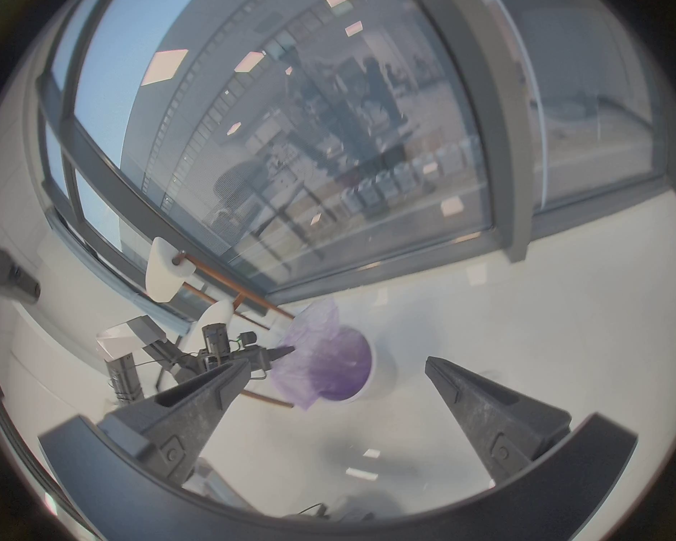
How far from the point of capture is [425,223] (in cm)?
67.5

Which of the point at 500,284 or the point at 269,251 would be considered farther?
the point at 269,251

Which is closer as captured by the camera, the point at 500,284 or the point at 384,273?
the point at 500,284

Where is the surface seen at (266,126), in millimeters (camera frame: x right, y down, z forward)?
(-227, -457, 480)

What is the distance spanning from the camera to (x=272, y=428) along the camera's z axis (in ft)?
2.27

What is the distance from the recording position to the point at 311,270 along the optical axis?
3.392ft

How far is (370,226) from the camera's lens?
0.75 m

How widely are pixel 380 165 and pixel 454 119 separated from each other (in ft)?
0.86

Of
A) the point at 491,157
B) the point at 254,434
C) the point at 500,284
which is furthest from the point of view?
the point at 254,434

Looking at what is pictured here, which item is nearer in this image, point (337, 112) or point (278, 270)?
point (337, 112)

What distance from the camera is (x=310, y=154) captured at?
0.55m

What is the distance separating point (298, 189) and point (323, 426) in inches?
36.09

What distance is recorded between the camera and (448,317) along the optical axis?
1.905ft

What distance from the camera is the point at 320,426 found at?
597mm

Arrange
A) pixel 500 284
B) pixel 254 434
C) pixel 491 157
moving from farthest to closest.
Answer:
pixel 254 434 > pixel 500 284 > pixel 491 157

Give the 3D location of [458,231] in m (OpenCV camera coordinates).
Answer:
(0.483, -0.158, 0.661)

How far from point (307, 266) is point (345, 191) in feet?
1.60

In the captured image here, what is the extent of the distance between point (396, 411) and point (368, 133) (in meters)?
0.86

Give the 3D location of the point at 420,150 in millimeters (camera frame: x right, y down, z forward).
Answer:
(246, -359, 471)

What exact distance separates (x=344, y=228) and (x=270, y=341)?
79.6cm

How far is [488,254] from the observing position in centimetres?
60.1

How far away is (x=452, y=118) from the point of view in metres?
0.37

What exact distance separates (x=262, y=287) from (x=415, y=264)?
1017 mm
